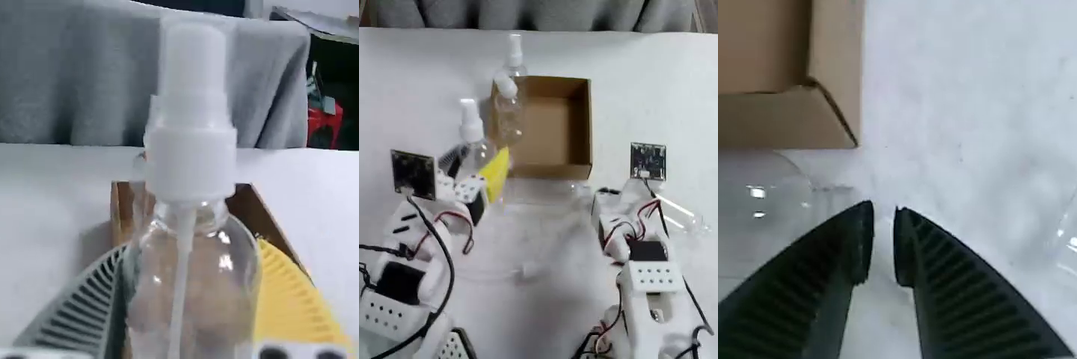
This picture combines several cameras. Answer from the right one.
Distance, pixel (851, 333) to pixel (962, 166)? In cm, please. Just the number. 7.3
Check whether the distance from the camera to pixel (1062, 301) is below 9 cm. No.
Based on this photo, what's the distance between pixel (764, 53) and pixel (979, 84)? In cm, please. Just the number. 8.9
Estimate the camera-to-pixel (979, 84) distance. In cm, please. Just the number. 20.3
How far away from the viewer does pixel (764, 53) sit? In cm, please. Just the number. 20.7
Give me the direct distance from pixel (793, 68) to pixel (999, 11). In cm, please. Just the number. 9.0
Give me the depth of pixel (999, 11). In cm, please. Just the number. 21.2
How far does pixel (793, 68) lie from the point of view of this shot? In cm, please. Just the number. 20.3
